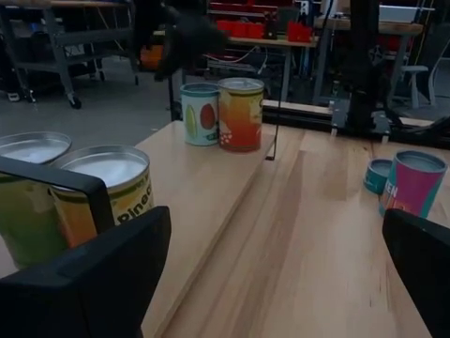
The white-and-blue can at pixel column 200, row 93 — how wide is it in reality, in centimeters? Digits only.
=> 5.3
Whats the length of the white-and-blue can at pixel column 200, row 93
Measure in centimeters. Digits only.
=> 9.5
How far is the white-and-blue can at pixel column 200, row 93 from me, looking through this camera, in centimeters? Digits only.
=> 44.6
